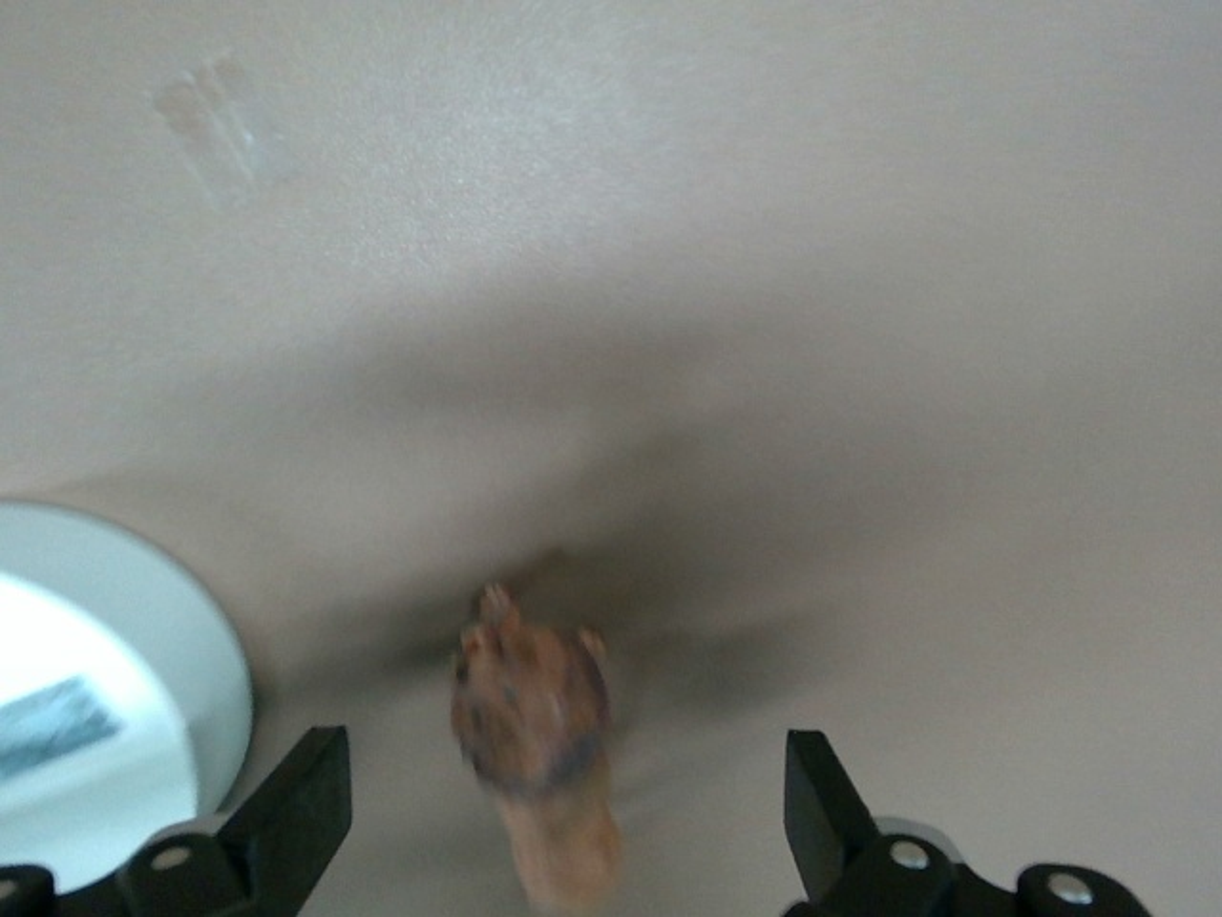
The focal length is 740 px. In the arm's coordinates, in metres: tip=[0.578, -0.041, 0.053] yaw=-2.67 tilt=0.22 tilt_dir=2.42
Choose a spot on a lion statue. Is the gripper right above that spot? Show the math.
Lion statue: at (535, 746)
Where the gripper would land: (570, 746)
Gap right in the image ≈ -0.007 m
Gap up in the image ≈ 0.006 m
Image right, in the arm's axes = (cos(yaw), sin(yaw)) = (cos(-2.67), sin(-2.67)) = (-0.891, -0.454)
Image up, in the arm's axes = (-sin(yaw), cos(yaw)) = (0.454, -0.891)
Move = gap right * image right + gap up * image up = -0.007 * (-0.891, -0.454) + 0.006 * (0.454, -0.891) = (0.009, -0.002) m
Target = tip + move = (0.578, -0.041) + (0.009, -0.002) = (0.587, -0.043) m
Distance to move = sqrt(0.009^2 + (-0.002)^2) = 0.009 m
Lined up (within 0.02 m)? 0.009 < 0.02, so yes
